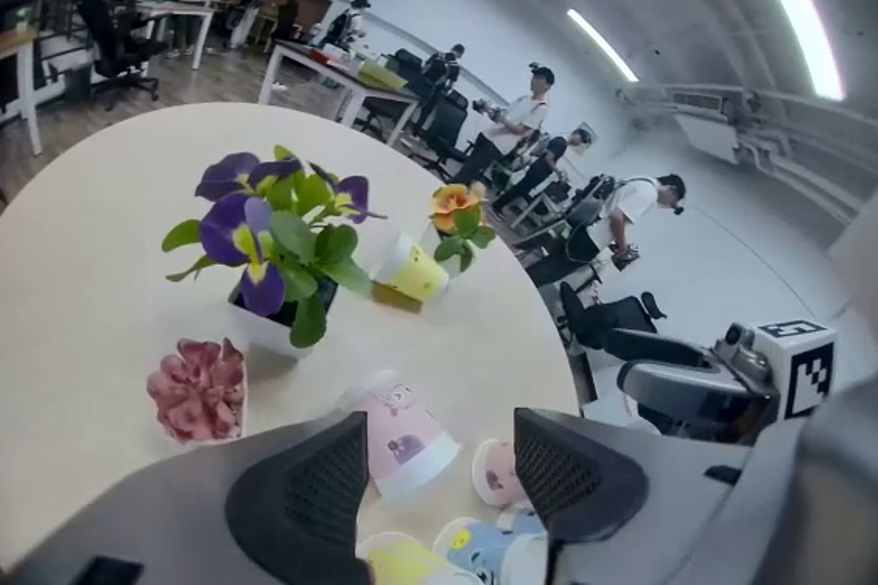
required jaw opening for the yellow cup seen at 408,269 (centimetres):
5.4
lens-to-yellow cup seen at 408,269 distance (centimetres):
26.5
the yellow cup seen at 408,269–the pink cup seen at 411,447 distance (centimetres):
18.3
